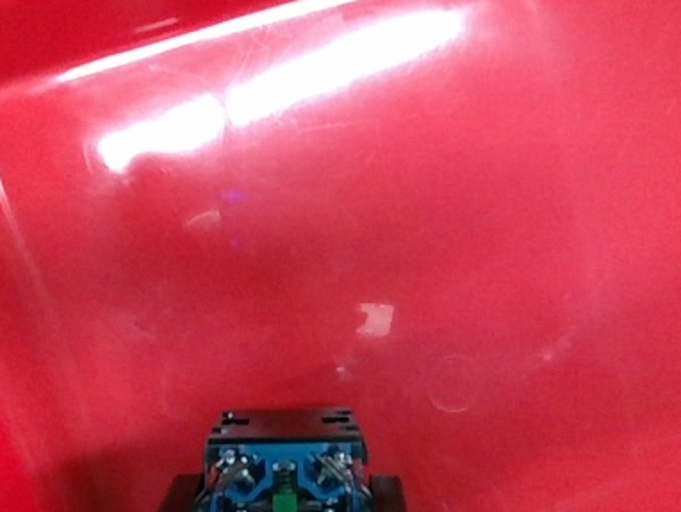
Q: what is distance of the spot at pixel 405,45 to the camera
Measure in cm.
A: Its depth is about 17.4 cm.
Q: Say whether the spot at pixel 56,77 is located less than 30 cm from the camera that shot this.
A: yes
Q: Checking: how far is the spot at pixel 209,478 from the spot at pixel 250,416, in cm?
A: That's roughly 1.9 cm.
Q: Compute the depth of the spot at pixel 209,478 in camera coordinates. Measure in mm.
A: It's roughly 137 mm from the lens.
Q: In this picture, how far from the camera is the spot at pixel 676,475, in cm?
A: Looks like 19.9 cm.
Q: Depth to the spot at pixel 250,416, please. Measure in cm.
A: About 15.3 cm from the camera.
